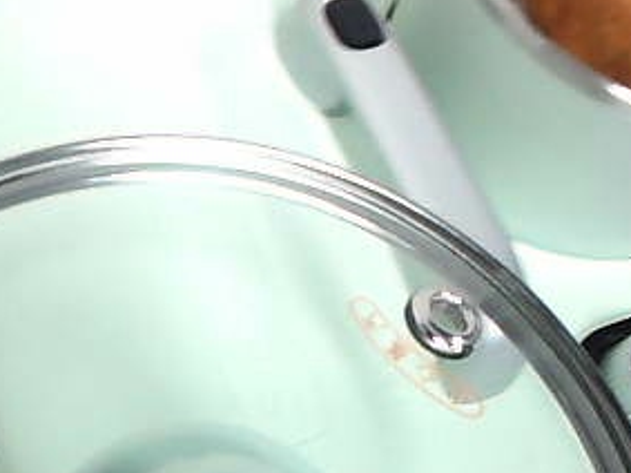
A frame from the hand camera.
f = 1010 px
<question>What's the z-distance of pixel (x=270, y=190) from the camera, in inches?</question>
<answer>7 inches</answer>
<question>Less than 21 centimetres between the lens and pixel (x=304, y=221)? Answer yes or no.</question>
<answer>no</answer>
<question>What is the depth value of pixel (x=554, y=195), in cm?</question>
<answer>36 centimetres</answer>
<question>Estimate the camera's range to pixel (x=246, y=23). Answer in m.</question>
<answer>0.37 metres</answer>
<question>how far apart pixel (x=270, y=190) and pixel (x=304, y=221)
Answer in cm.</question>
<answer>15 centimetres</answer>
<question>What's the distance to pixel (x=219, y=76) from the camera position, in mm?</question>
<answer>354 millimetres</answer>
